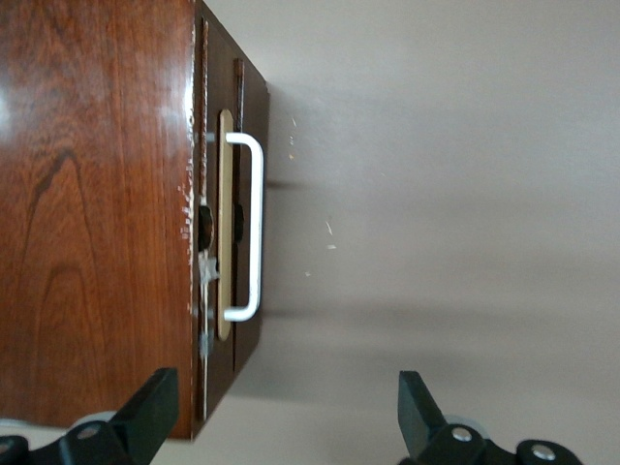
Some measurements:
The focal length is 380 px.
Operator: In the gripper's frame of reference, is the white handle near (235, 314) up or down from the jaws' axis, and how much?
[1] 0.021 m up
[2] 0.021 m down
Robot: 2
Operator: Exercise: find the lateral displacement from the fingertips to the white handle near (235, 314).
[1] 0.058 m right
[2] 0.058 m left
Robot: 2
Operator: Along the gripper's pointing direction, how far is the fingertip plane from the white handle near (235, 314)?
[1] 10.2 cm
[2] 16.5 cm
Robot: 2
